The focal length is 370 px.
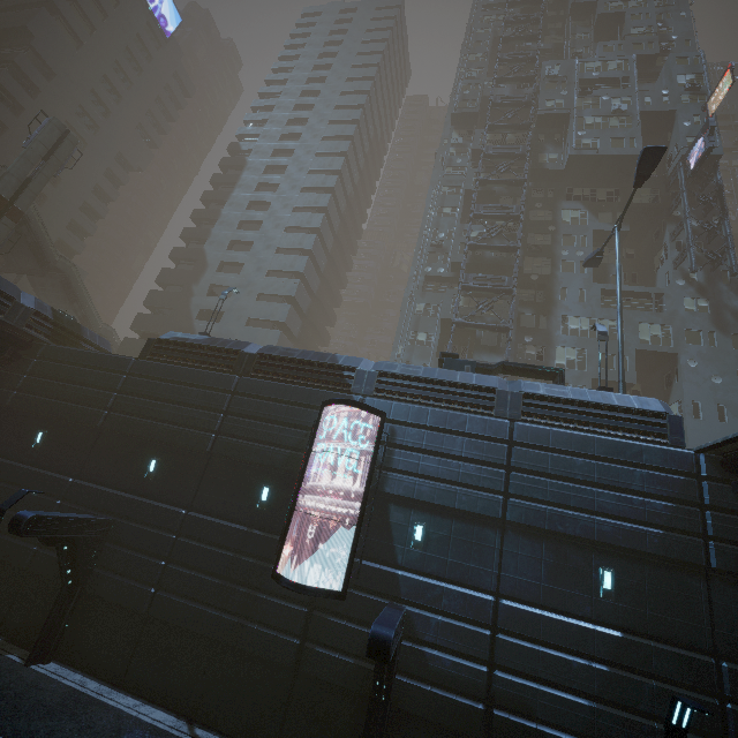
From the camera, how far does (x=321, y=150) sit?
1785 inches

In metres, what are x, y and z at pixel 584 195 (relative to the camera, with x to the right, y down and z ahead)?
(20.93, -16.89, 35.91)

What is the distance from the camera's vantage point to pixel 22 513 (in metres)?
12.1

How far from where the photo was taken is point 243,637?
498 inches

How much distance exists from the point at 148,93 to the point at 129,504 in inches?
2423

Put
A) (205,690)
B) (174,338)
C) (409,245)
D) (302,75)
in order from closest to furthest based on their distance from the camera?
(205,690), (174,338), (302,75), (409,245)

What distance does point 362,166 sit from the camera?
50438 mm

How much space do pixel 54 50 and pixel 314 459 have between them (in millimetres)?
56910

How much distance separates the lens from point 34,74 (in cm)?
3925

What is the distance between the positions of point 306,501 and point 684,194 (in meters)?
39.0

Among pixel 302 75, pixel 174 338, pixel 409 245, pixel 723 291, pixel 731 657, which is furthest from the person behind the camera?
pixel 409 245

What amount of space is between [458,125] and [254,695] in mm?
51769

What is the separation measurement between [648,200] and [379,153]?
3806cm

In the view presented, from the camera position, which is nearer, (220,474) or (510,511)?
(510,511)

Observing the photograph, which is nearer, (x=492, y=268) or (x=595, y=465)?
(x=595, y=465)

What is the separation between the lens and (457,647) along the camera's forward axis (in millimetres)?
11531

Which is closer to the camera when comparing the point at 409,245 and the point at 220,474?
the point at 220,474

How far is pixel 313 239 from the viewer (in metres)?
39.3

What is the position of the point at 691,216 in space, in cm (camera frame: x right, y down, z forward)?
(2633, -1248, 3014)

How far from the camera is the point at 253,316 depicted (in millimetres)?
36406

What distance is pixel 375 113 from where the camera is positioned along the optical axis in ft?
172

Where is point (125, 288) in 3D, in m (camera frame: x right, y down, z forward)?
(-50.23, -16.51, 76.00)

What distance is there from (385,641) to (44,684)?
1209cm
